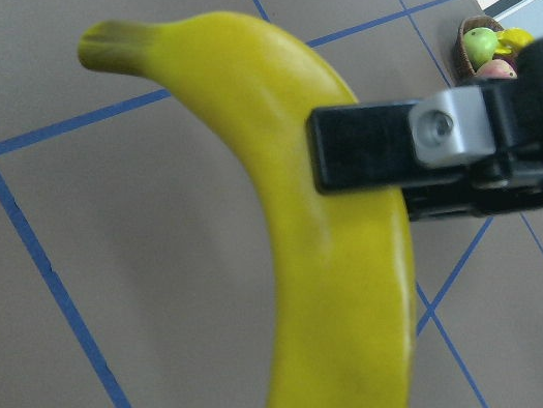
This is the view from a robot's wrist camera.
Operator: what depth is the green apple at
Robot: about 0.952 metres
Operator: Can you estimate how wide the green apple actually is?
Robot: about 0.064 metres
